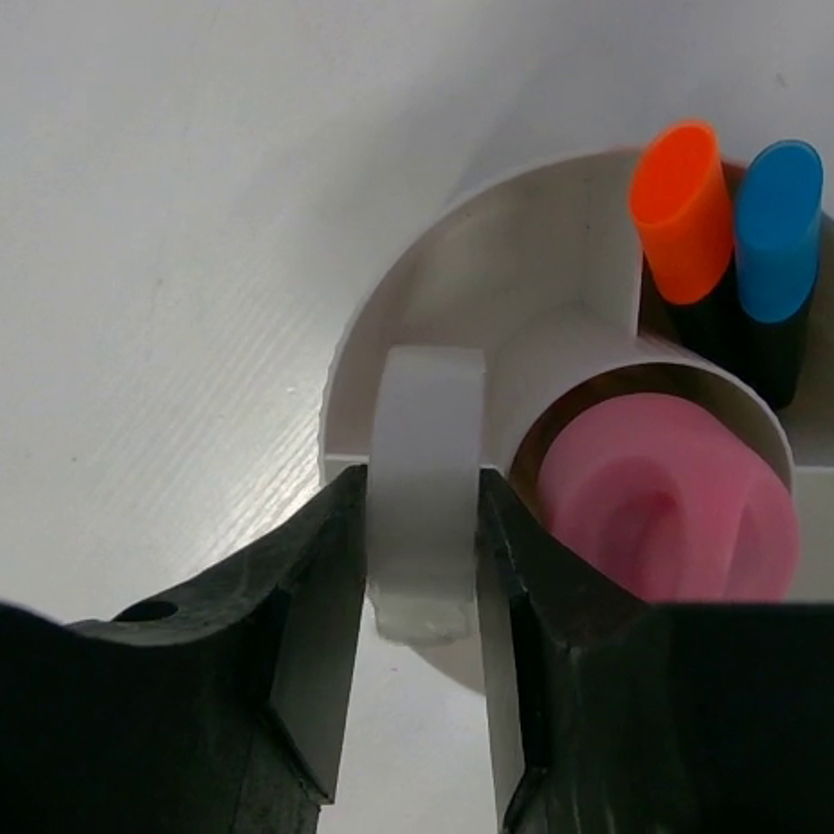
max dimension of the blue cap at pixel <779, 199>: 1.5 in.
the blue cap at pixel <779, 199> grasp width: 0.6 in.
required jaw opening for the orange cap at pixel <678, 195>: 0.8 in.
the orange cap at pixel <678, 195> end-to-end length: 1.5 in.
